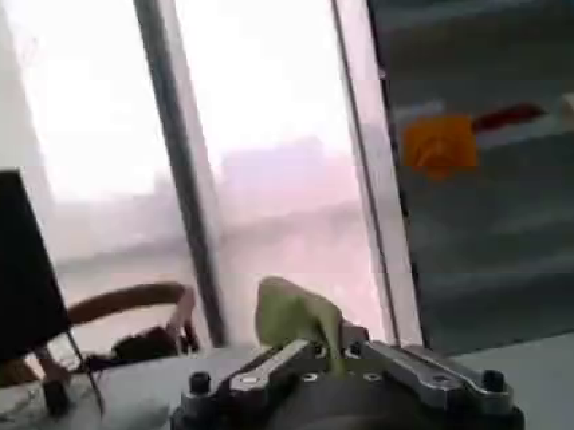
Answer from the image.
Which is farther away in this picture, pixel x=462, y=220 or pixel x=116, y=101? pixel x=116, y=101
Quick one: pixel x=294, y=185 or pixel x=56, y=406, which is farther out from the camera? pixel x=294, y=185
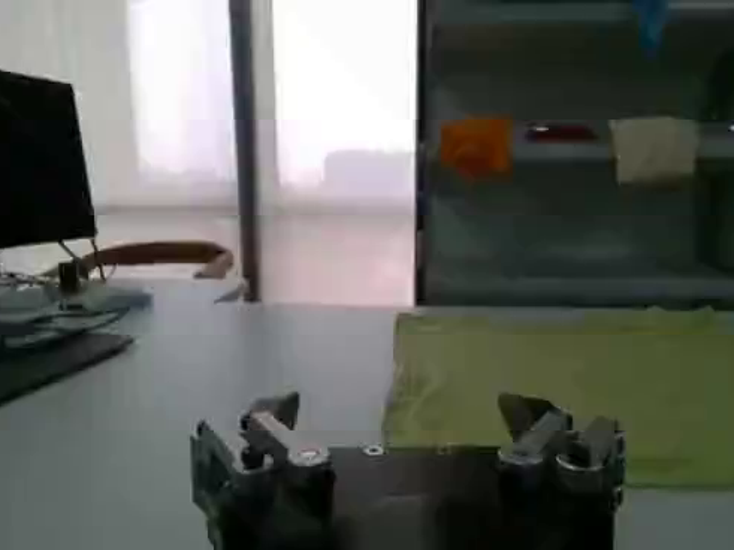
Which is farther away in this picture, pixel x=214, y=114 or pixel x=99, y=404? pixel x=214, y=114
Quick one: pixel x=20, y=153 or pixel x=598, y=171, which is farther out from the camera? pixel x=598, y=171
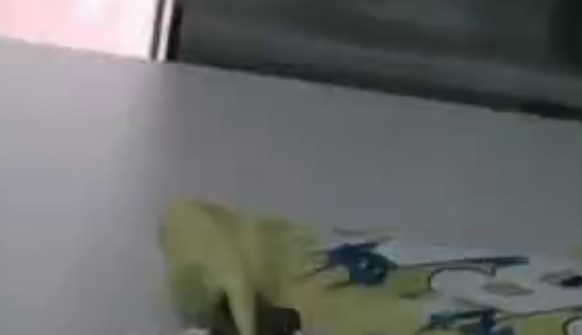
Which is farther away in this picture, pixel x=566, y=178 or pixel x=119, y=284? pixel x=566, y=178
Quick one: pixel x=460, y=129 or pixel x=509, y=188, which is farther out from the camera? pixel x=460, y=129
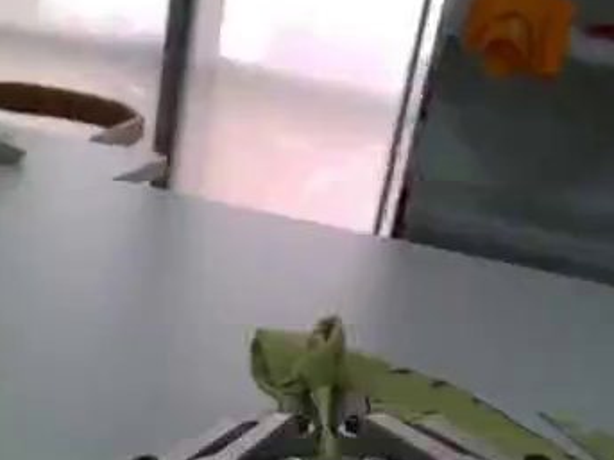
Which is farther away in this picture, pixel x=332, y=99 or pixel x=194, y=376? pixel x=332, y=99
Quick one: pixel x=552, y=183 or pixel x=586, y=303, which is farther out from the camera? pixel x=552, y=183
